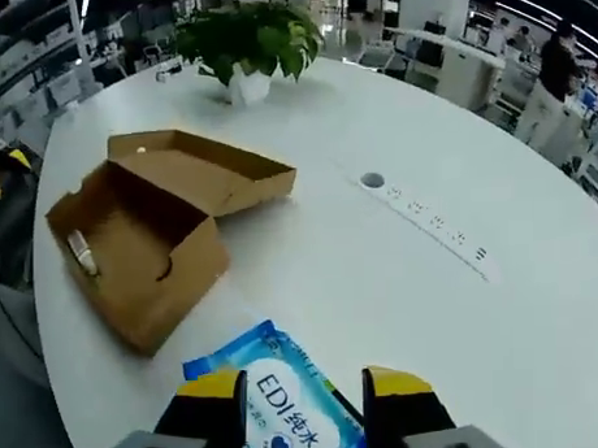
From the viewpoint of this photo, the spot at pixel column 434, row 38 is 239.2 centimetres away.
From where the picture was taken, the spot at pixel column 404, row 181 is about 44.2 centimetres away.
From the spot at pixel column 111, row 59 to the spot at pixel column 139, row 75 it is 401.6 centimetres.
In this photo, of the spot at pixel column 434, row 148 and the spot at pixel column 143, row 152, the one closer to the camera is the spot at pixel column 143, row 152.
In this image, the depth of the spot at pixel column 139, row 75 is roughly 121.6 centimetres.
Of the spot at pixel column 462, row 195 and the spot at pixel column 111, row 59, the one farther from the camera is the spot at pixel column 111, row 59.
